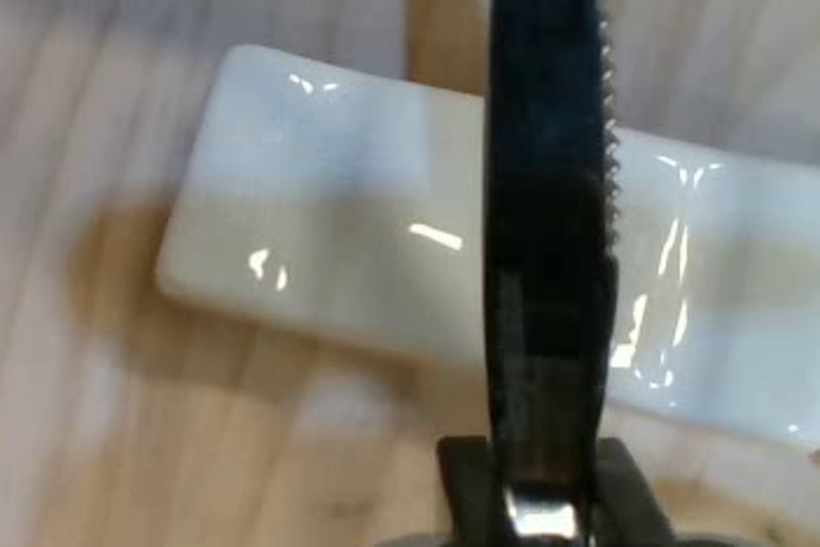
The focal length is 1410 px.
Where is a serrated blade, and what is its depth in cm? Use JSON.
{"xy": [547, 204], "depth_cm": 16.2}
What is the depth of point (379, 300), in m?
0.22
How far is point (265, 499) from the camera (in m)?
0.24
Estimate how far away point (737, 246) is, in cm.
21.6
